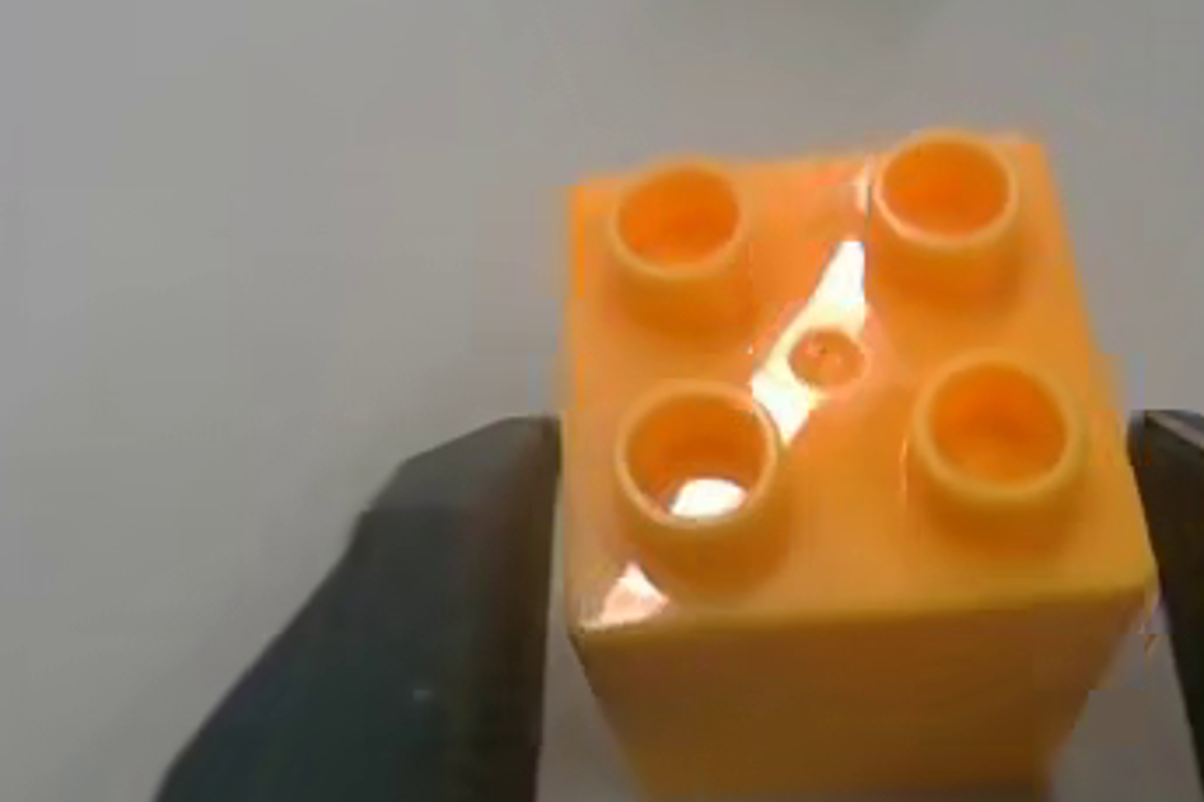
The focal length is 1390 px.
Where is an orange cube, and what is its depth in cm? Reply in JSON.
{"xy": [855, 537], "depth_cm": 8.0}
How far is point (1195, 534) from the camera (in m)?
0.09
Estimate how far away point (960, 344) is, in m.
0.09
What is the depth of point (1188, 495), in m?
0.09
